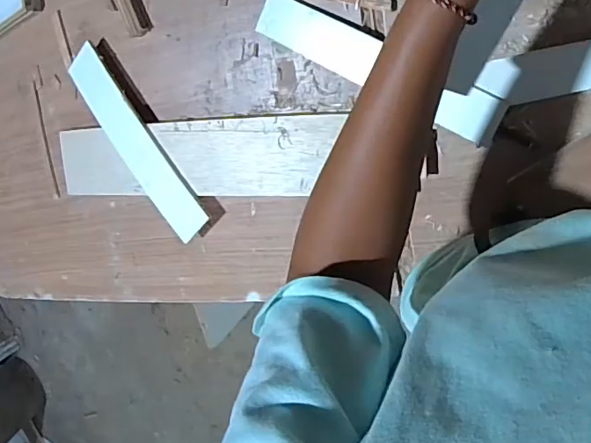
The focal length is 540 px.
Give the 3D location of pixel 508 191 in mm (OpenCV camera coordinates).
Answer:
(198, -28, 475)

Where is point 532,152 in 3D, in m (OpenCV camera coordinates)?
(0.217, -0.065, 0.462)

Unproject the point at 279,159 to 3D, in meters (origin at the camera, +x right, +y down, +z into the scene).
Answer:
(-0.018, -0.062, 0.551)

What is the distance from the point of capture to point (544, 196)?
18.26 inches

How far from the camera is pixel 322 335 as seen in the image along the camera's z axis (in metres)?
0.278

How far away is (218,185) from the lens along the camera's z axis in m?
0.587

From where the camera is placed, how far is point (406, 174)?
0.313 meters

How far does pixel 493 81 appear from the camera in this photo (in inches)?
17.79

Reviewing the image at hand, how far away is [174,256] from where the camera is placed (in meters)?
0.668

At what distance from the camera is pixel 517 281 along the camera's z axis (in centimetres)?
26.9

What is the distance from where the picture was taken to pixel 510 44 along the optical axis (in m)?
0.446

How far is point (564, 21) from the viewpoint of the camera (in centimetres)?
42.3
